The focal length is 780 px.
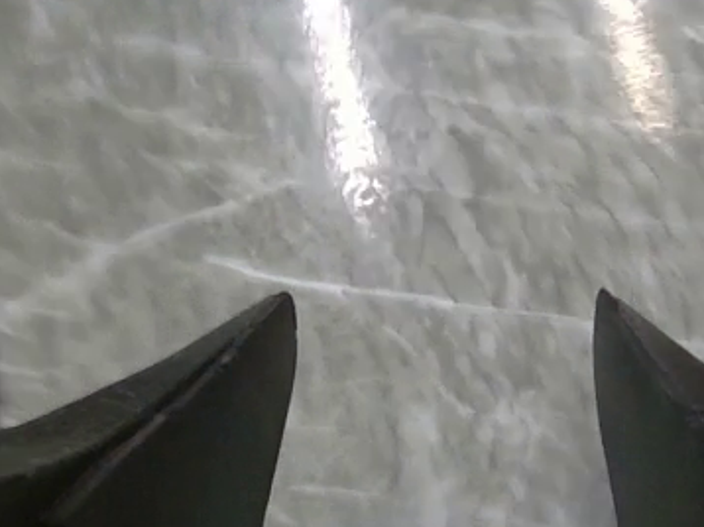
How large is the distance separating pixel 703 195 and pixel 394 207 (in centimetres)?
11.2

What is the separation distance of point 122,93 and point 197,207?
5.9 cm

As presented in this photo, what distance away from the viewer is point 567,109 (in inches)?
10.67

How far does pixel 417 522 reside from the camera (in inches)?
11.33

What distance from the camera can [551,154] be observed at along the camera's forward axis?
27.3cm

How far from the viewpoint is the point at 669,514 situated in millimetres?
89

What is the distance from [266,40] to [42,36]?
102mm

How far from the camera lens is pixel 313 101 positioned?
302mm

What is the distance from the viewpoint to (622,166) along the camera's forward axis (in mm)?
265

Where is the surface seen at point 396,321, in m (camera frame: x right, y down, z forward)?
(0.017, 0.021, 0.291)

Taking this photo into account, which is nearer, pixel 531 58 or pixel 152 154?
pixel 531 58

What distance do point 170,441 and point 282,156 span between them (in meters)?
0.22

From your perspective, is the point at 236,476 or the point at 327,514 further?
the point at 327,514

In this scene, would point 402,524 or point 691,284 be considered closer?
point 691,284

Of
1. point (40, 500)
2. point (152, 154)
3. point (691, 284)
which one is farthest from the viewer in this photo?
point (152, 154)

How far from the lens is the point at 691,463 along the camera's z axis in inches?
3.11

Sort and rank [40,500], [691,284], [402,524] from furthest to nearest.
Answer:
[402,524], [691,284], [40,500]

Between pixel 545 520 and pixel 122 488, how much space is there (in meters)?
0.22

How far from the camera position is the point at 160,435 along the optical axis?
0.09 meters

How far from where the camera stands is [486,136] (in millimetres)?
280

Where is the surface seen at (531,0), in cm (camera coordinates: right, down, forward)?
(6.6, -9.7, 27.5)

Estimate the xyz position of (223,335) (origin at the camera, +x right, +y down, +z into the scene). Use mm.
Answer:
(-20, 11, 125)

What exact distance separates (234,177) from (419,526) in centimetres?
15.0
